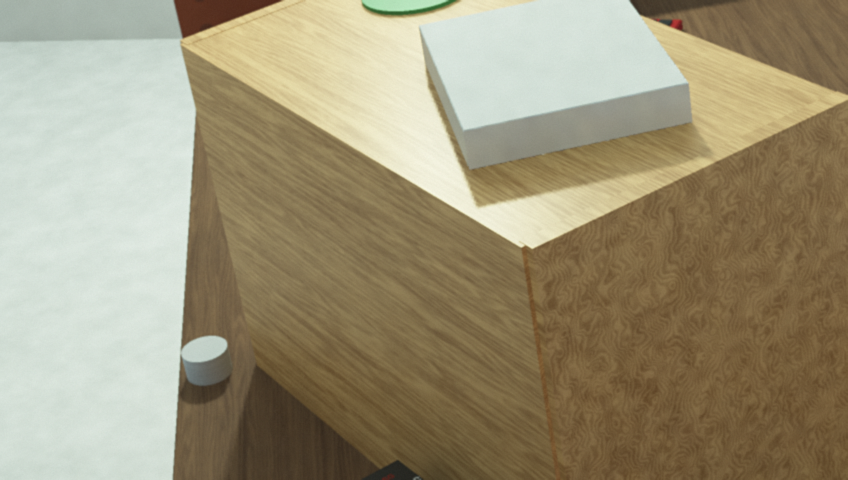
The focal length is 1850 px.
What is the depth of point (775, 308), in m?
1.329
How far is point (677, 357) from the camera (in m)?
1.291
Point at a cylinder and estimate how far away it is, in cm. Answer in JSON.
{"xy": [207, 360], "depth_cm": 171.0}
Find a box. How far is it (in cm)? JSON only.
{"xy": [551, 78], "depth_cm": 132.7}
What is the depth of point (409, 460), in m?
1.501
